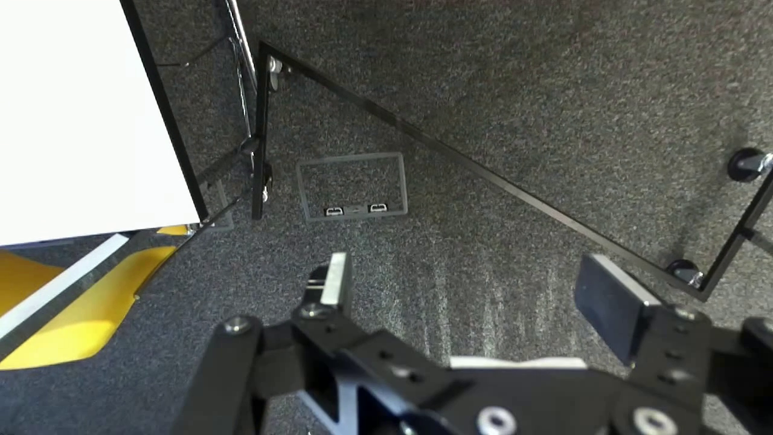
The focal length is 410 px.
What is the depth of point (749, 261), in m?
1.385
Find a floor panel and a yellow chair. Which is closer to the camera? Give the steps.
Floor panel: pixel (356, 183), depth ~ 133.5 cm
Yellow chair: pixel (91, 328), depth ~ 68.0 cm
Depths: 68.0 < 133.5
Answer: yellow chair
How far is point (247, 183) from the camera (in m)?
1.339
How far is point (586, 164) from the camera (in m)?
1.267
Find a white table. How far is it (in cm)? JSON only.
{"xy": [85, 121], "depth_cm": 52.0}
